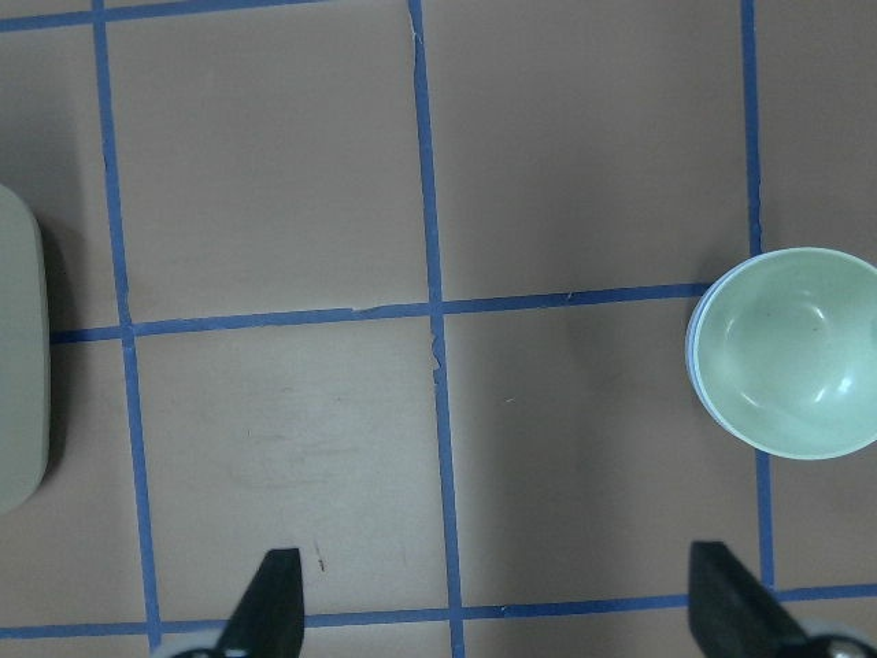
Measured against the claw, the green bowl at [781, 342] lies right.
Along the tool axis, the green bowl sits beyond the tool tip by 31.3 centimeters.
